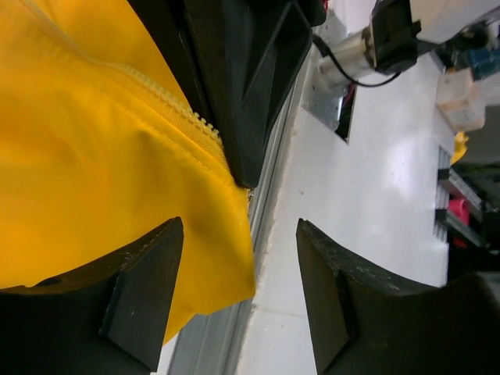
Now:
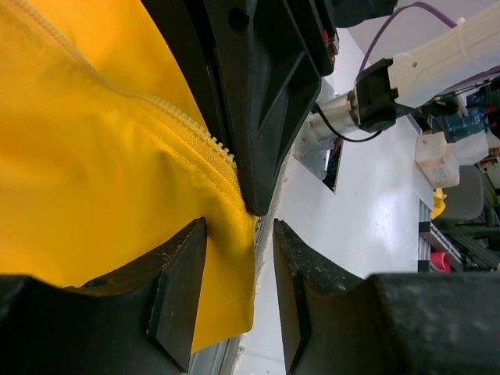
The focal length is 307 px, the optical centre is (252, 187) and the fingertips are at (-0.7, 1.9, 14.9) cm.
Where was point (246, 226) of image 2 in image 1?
[237, 200]
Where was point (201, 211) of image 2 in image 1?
[188, 192]
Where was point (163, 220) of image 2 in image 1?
[152, 204]
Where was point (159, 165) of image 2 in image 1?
[141, 145]
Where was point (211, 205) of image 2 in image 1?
[198, 185]
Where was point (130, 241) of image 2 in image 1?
[120, 226]
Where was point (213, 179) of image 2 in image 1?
[199, 157]
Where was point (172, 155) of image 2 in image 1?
[153, 135]
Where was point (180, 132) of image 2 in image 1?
[159, 108]
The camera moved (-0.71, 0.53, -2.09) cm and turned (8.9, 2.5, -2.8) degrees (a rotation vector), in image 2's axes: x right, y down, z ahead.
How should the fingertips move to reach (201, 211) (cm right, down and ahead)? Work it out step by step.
Same point in image 1: (188, 192)
Lens distortion: small
With the camera's turn undone = (188, 192) rotated by (-8.9, -2.5, 2.8) degrees = (172, 237)
Shift in x = 172 - 201 = -29 px
Pixels from centre = 172 - 252 = -80 px
Depth = (focal length * move right - pixels from centre * move ahead) / shift = (307 * (-0.71) - (-80) * (-2.09)) / (-29) = (-217.97 - 167.2) / (-29) = -385.17 / (-29) = 13.3 cm
Right of the camera = (x - centre x) * depth / focal length = (201 - 252) * 13.3 / 307 = -2.2 cm
Down from the camera = (y - centre y) * depth / focal length = (211 - 187) * 13.3 / 307 = 1.0 cm
From the fingertips = (right, down, depth) - fingertips = (-2.2, 1.0, 13.3) - (-0.7, 1.9, 14.9) = (-1.5, -0.9, -1.6) cm
Would closing now pinch that exact spot? maybe
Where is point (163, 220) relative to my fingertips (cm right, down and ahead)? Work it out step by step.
Same point in image 1: (152, 204)
Lens distortion: small
With the camera's turn undone = (152, 204) rotated by (-8.9, -2.5, 2.8) degrees = (133, 248)
Shift in x = 133 - 163 = -30 px
Pixels from centre = 133 - 252 = -119 px
Depth = (focal length * move right - pixels from centre * move ahead) / shift = (307 * (-0.71) - (-119) * (-2.09)) / (-30) = (-217.97 - 248.71) / (-30) = -466.68 / (-30) = 15.6 cm
Right of the camera = (x - centre x) * depth / focal length = (163 - 252) * 15.6 / 307 = -4.5 cm
Down from the camera = (y - centre y) * depth / focal length = (220 - 187) * 15.6 / 307 = 1.7 cm
From the fingertips = (right, down, depth) - fingertips = (-4.5, 1.7, 15.6) - (-0.7, 1.9, 14.9) = (-3.8, -0.2, 0.7) cm
Would closing now pinch that exact spot? maybe
